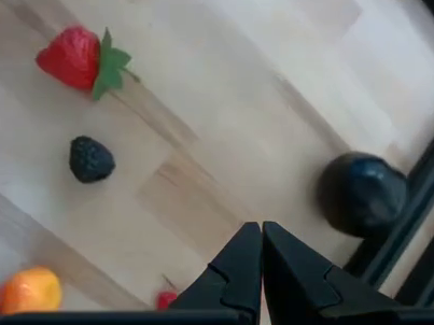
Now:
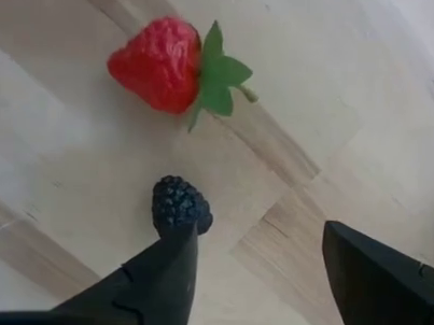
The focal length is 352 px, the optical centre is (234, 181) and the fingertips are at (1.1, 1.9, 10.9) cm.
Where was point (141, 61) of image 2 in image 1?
[57, 52]
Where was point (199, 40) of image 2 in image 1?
[98, 42]
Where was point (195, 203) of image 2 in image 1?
[101, 155]
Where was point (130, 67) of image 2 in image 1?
[50, 59]
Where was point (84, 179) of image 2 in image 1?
[17, 140]
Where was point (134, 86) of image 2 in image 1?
[53, 71]
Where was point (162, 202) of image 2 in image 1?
[76, 151]
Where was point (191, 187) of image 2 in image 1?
[98, 144]
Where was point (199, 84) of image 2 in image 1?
[99, 69]
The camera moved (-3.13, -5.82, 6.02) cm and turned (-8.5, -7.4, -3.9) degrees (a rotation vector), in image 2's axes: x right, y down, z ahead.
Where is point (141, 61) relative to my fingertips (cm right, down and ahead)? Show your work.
Same point in image 1: (57, 52)
Lens distortion: small
With the camera's turn undone = (57, 52) rotated by (8.5, 7.4, 3.9) degrees = (112, -13)
Disparity in y = -13 − 61 = -74 px
Pixels from centre = -13 − 181 = -194 px
Depth = (focal length × move down − pixels from centre × move ahead) ÷ disparity = (352 × (-5.82) − (-194) × 6.02) ÷ (-74) = (-2048.64 − (-1167.88)) ÷ (-74) = -880.76 ÷ (-74) = 11.9 cm
Right of the camera = (x − centre x) × depth ÷ focal length = (141 − 234) × 11.9 ÷ 352 = -3.1 cm
Down from the camera = (y − centre y) × depth ÷ focal length = (61 − 181) × 11.9 ÷ 352 = -4.1 cm
From the fingertips = (right, down, depth) − fingertips = (-3.1, -4.1, 11.9) − (1.1, 1.9, 10.9) = (-4.2, -6.0, 1.0) cm
Between the fingers? no
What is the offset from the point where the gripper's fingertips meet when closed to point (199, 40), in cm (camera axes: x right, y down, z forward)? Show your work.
Same point in image 1: (98, 42)
Lens distortion: small
With the camera's turn undone = (98, 42) rotated by (8.5, 7.4, 3.9) degrees = (152, -23)
Disparity in y = -23 − 40 = -63 px
Pixels from centre = -23 − 181 = -204 px
Depth = (focal length × move down − pixels from centre × move ahead) ÷ disparity = (352 × (-5.82) − (-204) × 6.02) ÷ (-63) = (-2048.64 − (-1228.08)) ÷ (-63) = -820.56 ÷ (-63) = 13.0 cm
Right of the camera = (x − centre x) × depth ÷ focal length = (199 − 234) × 13.0 ÷ 352 = -1.3 cm
Down from the camera = (y − centre y) × depth ÷ focal length = (40 − 181) × 13.0 ÷ 352 = -5.2 cm
From the fingertips = (right, down, depth) − fingertips = (-1.3, -5.2, 13.0) − (1.1, 1.9, 10.9) = (-2.4, -7.1, 2.1) cm
Between the fingers? no
